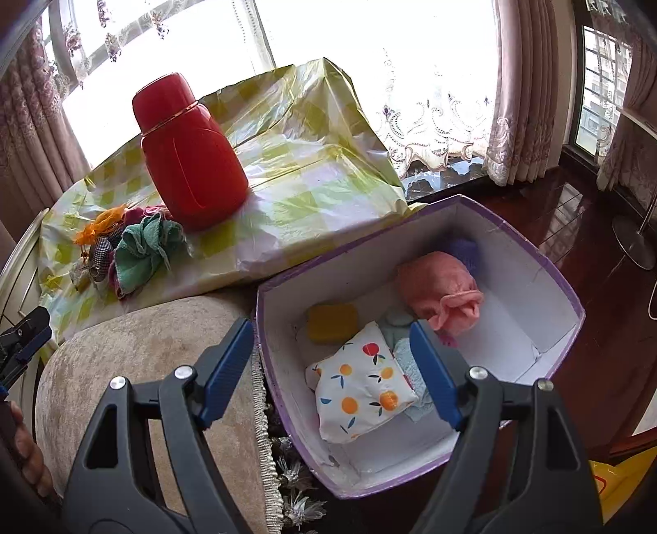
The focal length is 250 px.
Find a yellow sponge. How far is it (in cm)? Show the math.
Location: (333, 323)
Edge pixels: (306, 325), (358, 322)
Apparent size = sqrt((358 - 306)**2 + (325 - 322)**2) = 52 px
Physical size ~ 7.0 cm
Depth = focal length * physical size / apparent size = 250 * 7.0 / 52 = 33.7 cm
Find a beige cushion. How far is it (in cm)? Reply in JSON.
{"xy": [144, 370], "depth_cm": 15.0}
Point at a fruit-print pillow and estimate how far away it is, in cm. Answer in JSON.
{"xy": [361, 390], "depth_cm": 22.3}
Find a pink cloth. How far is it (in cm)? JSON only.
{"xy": [442, 288], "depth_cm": 28.3}
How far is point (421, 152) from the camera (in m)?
1.011
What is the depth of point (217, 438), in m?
0.132
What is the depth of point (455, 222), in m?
0.334
